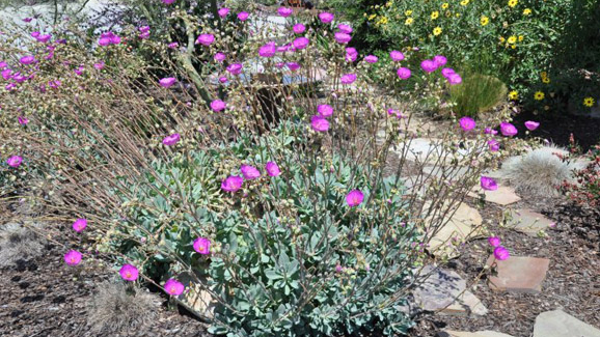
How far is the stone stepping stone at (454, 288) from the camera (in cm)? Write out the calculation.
Edge pixels: (413, 303), (487, 309)
True size ≈ 38.1 cm
Size in the image = √((487 - 413)² + (309 - 303)²) = 74 px
Focal length ≈ 550 px
Depth = focal length × true size / size in the image = 550 × 38.1 / 74 = 283.2 cm
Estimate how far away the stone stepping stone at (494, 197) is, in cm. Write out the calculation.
Edge pixels: (472, 188), (520, 200)
True size ≈ 35.2 cm
Size in the image = √((520 - 472)² + (200 - 188)²) = 49 px
Depth = focal length × true size / size in the image = 550 × 35.2 / 49 = 395.1 cm
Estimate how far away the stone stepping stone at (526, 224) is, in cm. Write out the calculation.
Edge pixels: (505, 210), (552, 227)
True size ≈ 32.1 cm
Size in the image = √((552 - 505)² + (227 - 210)²) = 50 px
Depth = focal length × true size / size in the image = 550 × 32.1 / 50 = 353.1 cm
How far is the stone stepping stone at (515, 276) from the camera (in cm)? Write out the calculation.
Edge pixels: (488, 263), (549, 265)
True size ≈ 33.5 cm
Size in the image = √((549 - 488)² + (265 - 263)²) = 61 px
Depth = focal length × true size / size in the image = 550 × 33.5 / 61 = 302.0 cm
